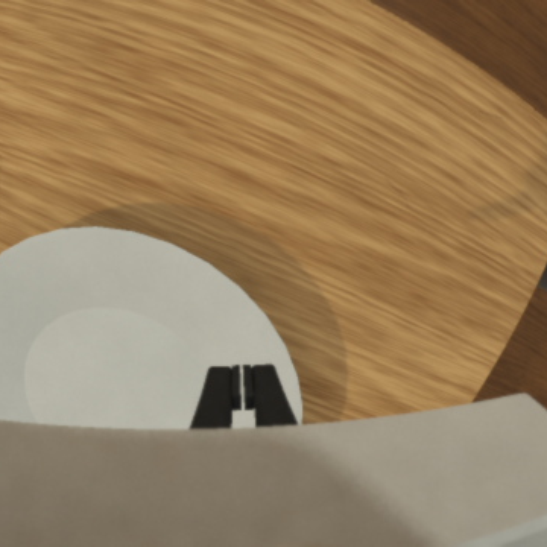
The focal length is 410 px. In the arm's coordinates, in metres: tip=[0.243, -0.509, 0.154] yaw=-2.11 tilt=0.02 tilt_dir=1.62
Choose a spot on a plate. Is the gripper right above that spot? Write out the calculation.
Plate: pixel (105, 333)
Spot straight below the gripper: (241, 295)
Gap right in the image ≈ -0.071 m
Gap up in the image ≈ -0.024 m
Image right, in the arm's axes = (cos(yaw), sin(yaw)) = (cos(-2.11), sin(-2.11)) = (-0.513, -0.858)
Image up, in the arm's axes = (-sin(yaw), cos(yaw)) = (0.858, -0.513)
Move = gap right · image right + gap up · image up = -0.071 · (-0.513, -0.858) + (-0.024) · (0.858, -0.513) = (0.016, 0.073) m
Target = tip + move = (0.243, -0.509) + (0.016, 0.073) = (0.259, -0.436) m
Length of the move = √(0.016² + 0.073²) = 0.075 m
Lined up (within 0.02 m)? 0.075 ≥ 0.02, so no
